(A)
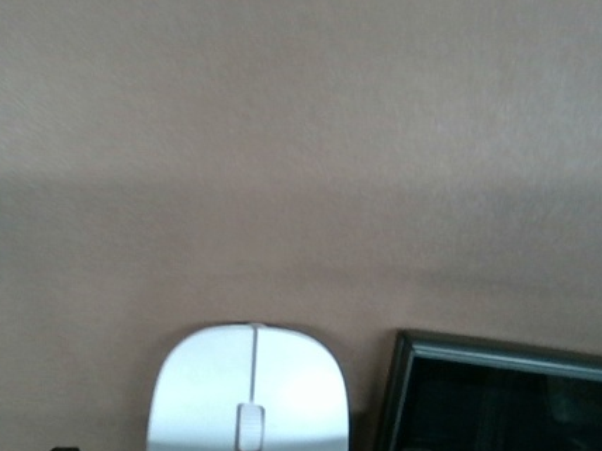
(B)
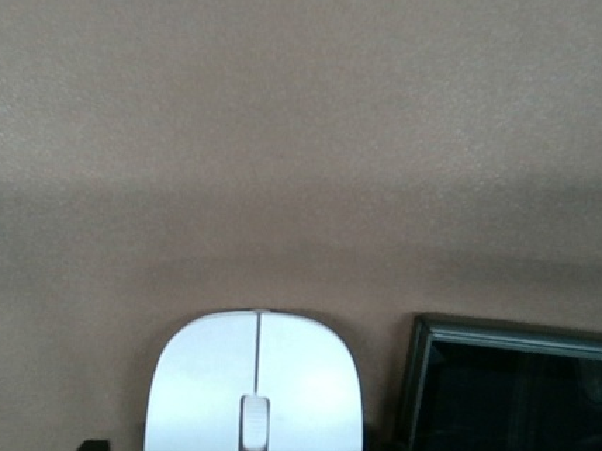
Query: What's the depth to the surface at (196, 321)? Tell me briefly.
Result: The surface at (196, 321) sits about 136 millimetres away.
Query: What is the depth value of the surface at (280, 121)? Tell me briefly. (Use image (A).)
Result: Its depth is about 157 millimetres.
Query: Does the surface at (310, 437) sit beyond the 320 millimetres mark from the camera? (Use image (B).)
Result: no
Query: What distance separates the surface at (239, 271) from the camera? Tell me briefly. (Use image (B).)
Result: Maybe 147 millimetres.
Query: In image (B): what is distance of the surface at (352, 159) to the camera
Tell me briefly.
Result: Maybe 146 millimetres.
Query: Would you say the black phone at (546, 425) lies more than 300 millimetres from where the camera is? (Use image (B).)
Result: no
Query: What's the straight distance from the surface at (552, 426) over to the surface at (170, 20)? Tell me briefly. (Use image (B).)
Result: Just about 145 millimetres.
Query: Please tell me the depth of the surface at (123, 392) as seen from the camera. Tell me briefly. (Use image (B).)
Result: Approximately 148 millimetres.
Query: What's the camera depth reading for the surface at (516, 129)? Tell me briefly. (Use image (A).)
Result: It's roughly 162 millimetres from the lens.
